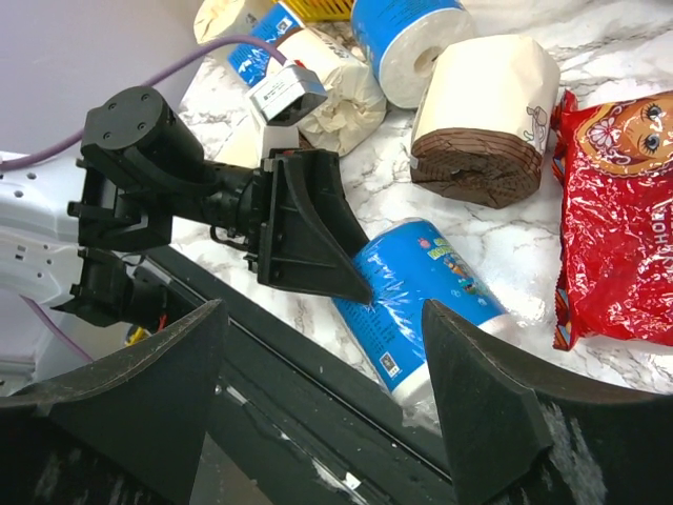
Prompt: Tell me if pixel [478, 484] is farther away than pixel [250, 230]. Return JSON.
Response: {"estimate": false}

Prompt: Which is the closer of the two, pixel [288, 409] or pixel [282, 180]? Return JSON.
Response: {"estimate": "pixel [282, 180]"}

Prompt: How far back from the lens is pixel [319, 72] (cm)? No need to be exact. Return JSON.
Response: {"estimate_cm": 43}

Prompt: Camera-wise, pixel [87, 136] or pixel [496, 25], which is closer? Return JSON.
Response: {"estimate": "pixel [87, 136]"}

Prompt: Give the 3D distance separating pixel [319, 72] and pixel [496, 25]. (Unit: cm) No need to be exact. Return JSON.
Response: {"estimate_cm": 22}

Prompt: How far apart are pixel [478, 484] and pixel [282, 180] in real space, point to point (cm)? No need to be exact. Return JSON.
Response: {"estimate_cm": 25}

